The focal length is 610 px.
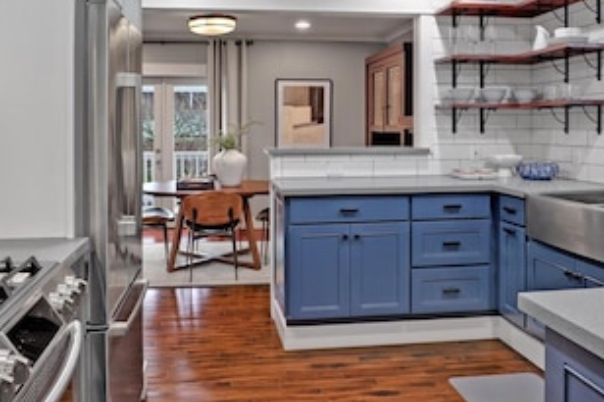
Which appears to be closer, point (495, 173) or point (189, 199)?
point (495, 173)

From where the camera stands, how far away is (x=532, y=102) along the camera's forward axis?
3.82 metres

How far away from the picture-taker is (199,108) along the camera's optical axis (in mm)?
7366

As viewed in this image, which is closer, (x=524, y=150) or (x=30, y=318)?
(x=30, y=318)

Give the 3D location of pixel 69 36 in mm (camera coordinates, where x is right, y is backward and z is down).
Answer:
(-729, -1831, -516)

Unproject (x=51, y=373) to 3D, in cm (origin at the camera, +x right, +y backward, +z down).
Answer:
(-54, -135, 36)

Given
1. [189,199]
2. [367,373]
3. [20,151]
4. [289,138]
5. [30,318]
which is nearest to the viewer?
[30,318]

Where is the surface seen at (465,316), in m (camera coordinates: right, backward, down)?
(0.93, -3.60, 0.64)

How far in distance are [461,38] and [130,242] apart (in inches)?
112

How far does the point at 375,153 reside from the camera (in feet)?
13.6

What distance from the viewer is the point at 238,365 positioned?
3.24 m

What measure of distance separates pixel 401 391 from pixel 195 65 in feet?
16.9

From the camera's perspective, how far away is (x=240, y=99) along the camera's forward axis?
7167mm

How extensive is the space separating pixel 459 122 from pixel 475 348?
1.55 metres

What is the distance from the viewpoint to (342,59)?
7.34 meters

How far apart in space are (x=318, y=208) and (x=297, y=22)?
3.42 meters

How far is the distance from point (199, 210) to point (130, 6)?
2193mm

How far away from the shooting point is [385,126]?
6.39 metres

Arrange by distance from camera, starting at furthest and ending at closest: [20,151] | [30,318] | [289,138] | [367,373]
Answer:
[289,138], [367,373], [20,151], [30,318]

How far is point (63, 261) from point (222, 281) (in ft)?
10.8

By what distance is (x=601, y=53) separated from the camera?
3547 millimetres

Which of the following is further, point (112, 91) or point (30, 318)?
point (112, 91)

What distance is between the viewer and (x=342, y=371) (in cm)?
318
